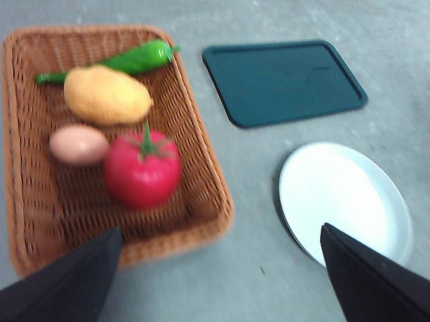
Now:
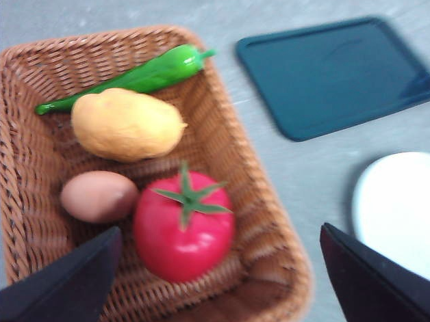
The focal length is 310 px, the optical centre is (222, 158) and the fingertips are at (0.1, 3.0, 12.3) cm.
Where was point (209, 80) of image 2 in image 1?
[175, 70]
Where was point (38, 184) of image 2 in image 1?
[32, 132]
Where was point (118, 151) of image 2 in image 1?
[98, 113]
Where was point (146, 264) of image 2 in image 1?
[110, 192]
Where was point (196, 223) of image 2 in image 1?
[151, 162]
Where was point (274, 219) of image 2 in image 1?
[210, 171]
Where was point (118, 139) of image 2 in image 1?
[98, 103]
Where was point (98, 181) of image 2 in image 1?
[80, 133]
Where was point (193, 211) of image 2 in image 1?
[149, 154]
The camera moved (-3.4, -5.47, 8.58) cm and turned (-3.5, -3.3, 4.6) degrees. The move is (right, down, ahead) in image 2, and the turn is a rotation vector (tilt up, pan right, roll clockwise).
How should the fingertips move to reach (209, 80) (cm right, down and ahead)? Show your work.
Match in image 1: (175, 70)
Lens distortion: small
Without the rotation = (175, 70) rotated by (3.5, 3.3, -4.6) degrees = (185, 53)
Parallax in y = 53 - 80 = -27 px
Pixels from centre = 53 - 158 = -105 px
Depth = (focal length × move down - pixels from centre × move ahead) / parallax = (310 × (-5.47) - (-105) × 8.58) / (-27) = (-1695.7 - (-900.9)) / (-27) = -794.8 / (-27) = 29.4 cm
Right of the camera = (x - centre x) × depth / focal length = (209 - 222) × 29.4 / 310 = -1.2 cm
Down from the camera = (y - centre y) × depth / focal length = (80 - 158) × 29.4 / 310 = -7.4 cm
From the fingertips = (right, down, depth) - fingertips = (-1.2, -7.4, 29.4) - (0.1, 3.0, 12.3) = (-1.3, -10.4, 17.1) cm
Between the fingers? no
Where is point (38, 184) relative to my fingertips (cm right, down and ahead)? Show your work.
Match in image 1: (32, 132)
Lens distortion: small
Without the rotation = (32, 132) rotated by (3.5, 3.3, -4.6) degrees = (53, 128)
Parallax in y = 128 - 184 = -56 px
Pixels from centre = 128 - 158 = -30 px
Depth = (focal length × move down - pixels from centre × move ahead) / parallax = (310 × (-5.47) - (-30) × 8.58) / (-56) = (-1695.7 - (-257.4)) / (-56) = -1438.3 / (-56) = 25.7 cm
Right of the camera ≈ -15.1 cm
Down from the camera ≈ 2.1 cm
From the fingertips = (right, down, depth) - fingertips = (-15.1, 2.1, 25.7) - (0.1, 3.0, 12.3) = (-15.2, -0.9, 13.4) cm
Between the fingers? no
